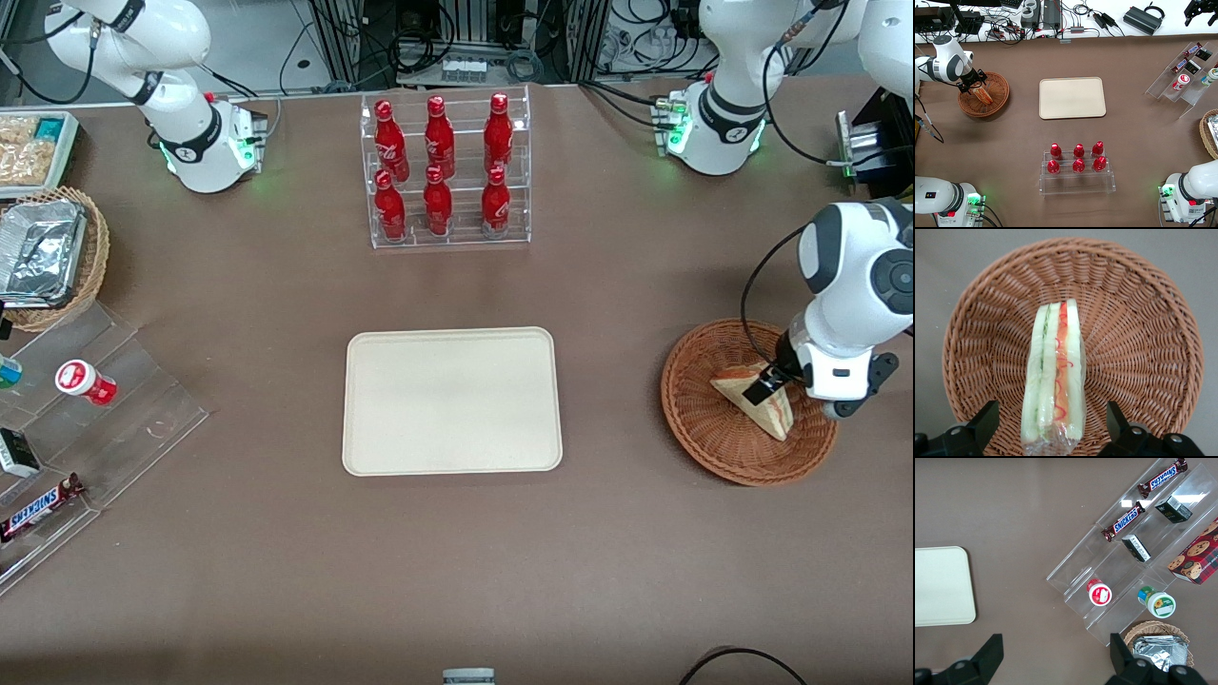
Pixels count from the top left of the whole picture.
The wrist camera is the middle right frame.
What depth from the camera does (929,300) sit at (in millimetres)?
252

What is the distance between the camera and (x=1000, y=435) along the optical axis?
0.24m

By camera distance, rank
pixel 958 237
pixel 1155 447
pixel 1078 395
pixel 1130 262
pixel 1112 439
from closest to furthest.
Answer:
pixel 1155 447 → pixel 1112 439 → pixel 1078 395 → pixel 1130 262 → pixel 958 237

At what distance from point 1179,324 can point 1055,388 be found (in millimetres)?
145

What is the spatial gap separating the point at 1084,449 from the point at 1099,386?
0.297ft

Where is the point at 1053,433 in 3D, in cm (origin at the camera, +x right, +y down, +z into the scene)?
(-1.1, 6.6, 13.8)

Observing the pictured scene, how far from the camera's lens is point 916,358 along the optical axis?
26.6 cm

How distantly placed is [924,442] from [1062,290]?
19.3cm

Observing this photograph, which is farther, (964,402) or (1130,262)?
(964,402)

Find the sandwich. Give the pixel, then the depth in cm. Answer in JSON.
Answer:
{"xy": [1055, 380], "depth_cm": 15.7}

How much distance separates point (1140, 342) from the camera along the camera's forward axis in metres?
0.24

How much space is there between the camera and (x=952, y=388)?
212mm

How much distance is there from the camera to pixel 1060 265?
0.20m

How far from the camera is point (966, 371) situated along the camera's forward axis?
0.23m

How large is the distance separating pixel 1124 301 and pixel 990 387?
21.4cm

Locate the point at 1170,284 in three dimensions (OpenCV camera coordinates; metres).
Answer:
(0.104, -0.061, 0.185)

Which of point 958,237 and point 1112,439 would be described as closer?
point 1112,439

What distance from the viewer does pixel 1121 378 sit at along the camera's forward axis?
247 mm
